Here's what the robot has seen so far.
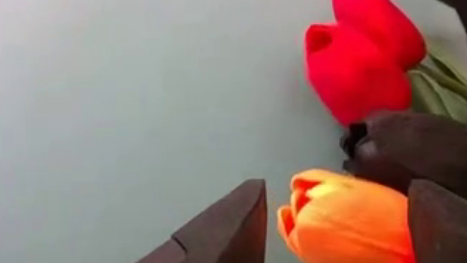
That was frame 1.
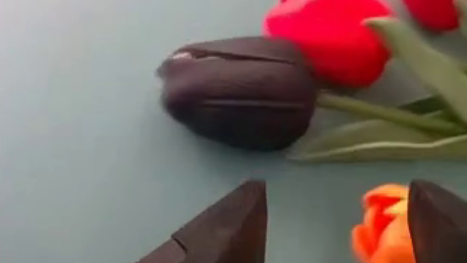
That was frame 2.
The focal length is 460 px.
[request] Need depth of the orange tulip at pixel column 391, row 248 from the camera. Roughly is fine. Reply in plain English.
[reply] The camera's distance to the orange tulip at pixel column 391, row 248 comes out to 108 mm.
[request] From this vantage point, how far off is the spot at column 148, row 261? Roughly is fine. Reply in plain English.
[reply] The z-distance from the camera to the spot at column 148, row 261 is 69 mm.
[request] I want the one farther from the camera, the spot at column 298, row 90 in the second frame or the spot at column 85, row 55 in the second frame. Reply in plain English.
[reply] Checking the spot at column 298, row 90 in the second frame against the spot at column 85, row 55 in the second frame, the farther from the camera turns out to be the spot at column 85, row 55 in the second frame.
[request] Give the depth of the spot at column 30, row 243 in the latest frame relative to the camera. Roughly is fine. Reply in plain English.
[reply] The distance from the camera to the spot at column 30, row 243 in the latest frame is 126 mm.
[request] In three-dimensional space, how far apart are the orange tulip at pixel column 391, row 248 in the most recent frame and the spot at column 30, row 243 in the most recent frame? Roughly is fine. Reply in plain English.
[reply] The estimated distance from the spot at column 30, row 243 in the most recent frame to the orange tulip at pixel column 391, row 248 in the most recent frame is 91 mm.
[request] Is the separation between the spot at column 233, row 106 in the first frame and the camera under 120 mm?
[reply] nope
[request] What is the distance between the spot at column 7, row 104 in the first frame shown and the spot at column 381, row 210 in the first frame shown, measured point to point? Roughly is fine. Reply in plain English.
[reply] Taking depth into account, the spot at column 7, row 104 in the first frame shown and the spot at column 381, row 210 in the first frame shown are 123 mm apart.
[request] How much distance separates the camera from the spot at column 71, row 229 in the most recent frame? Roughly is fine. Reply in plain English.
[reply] The depth of the spot at column 71, row 229 in the most recent frame is 129 mm.
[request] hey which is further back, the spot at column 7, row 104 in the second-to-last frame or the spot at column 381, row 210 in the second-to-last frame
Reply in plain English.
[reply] Of the spot at column 7, row 104 in the second-to-last frame and the spot at column 381, row 210 in the second-to-last frame, the one sitting further away is the spot at column 7, row 104 in the second-to-last frame.
